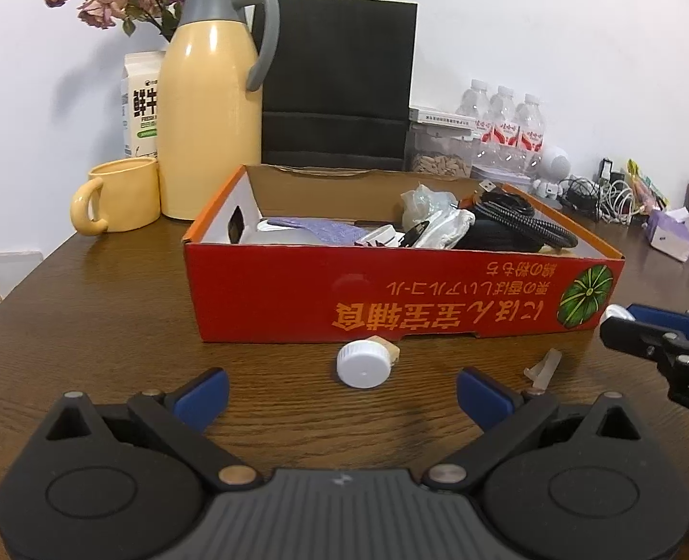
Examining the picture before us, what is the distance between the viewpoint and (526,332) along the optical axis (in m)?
0.25

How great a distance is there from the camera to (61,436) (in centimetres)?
6.5

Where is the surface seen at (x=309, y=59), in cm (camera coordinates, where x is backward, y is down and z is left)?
(-47.4, -33.7, 5.3)

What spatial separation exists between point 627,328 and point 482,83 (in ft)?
1.95

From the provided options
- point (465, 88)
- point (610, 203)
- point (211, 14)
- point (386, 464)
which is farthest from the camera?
point (610, 203)

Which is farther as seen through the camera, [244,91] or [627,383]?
[244,91]

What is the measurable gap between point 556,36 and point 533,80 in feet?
0.46

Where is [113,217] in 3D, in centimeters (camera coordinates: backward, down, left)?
(-36.7, -7.7, 28.2)

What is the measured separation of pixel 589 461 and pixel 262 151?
0.56m

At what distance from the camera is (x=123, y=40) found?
478 mm

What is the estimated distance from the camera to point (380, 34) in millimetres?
456

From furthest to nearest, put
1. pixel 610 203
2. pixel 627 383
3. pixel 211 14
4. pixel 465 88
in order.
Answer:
pixel 610 203, pixel 465 88, pixel 211 14, pixel 627 383

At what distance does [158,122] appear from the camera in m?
0.37

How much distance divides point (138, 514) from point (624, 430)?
112 millimetres

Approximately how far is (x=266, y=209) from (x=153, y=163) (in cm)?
16.1

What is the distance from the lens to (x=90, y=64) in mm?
485

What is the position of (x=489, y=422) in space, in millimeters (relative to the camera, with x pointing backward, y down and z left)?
(-108, 48, -49)

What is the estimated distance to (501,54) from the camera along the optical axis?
57.5 centimetres

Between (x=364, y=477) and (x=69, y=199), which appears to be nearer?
(x=364, y=477)

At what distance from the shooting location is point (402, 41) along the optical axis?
45.8 cm

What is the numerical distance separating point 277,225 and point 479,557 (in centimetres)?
32.4

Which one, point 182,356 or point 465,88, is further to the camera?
point 465,88

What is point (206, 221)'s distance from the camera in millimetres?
224
